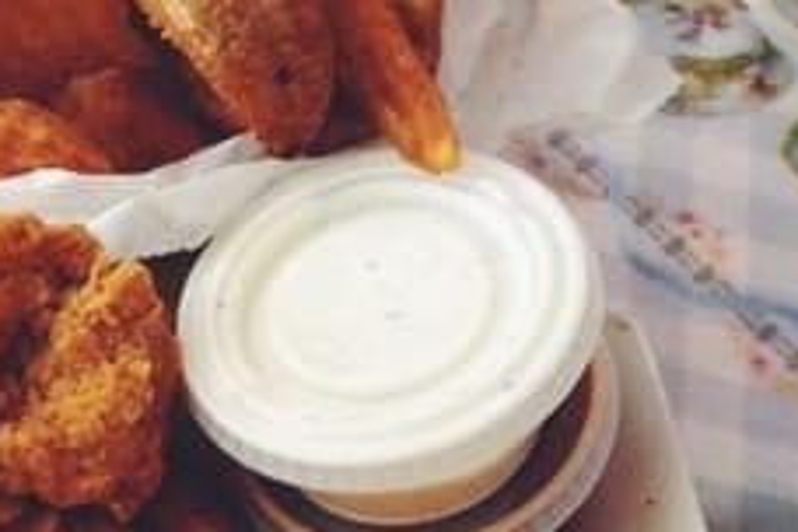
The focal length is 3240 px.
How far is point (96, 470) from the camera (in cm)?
53.1
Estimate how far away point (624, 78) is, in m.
0.62
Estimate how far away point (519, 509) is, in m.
0.56
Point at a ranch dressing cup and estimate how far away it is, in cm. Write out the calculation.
Position in the image: (390, 334)
Edges: (190, 386), (600, 278)
Span in the image = sqrt((600 - 190)^2 + (386 - 278)^2) = 424 px
True span: about 7.2 cm
Depth = focal length * true span / span in the image = 3240 * 7.2 / 424 = 55.0 cm
